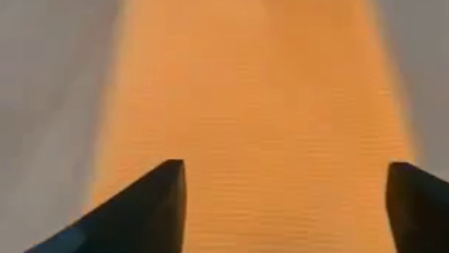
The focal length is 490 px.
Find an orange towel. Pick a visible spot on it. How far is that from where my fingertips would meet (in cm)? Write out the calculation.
Where the fingertips would meet: pixel (287, 199), depth: about 10.9 cm
Orange towel: pixel (252, 93), depth: about 18.3 cm
Forward = object depth - fingertip depth = 18.3 - 10.9 = 7.4 cm
Right of the fingertips: about -0.6 cm
Down from the fingertips: about -2.7 cm
Distance = sqrt(forward^2 + right^2 + down^2) = sqrt(7.4^2 + (-0.6)^2 + (-2.7)^2) = 7.9 cm
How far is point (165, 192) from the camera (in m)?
0.093
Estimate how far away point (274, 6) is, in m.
0.214
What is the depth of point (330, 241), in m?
0.152
